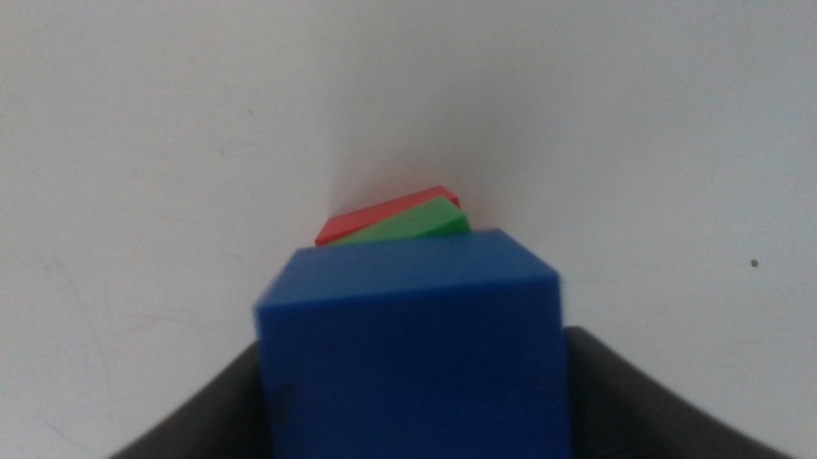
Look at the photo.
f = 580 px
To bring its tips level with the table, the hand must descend 5 inches.
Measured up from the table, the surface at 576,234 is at 0 inches.
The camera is 10 inches above the table.
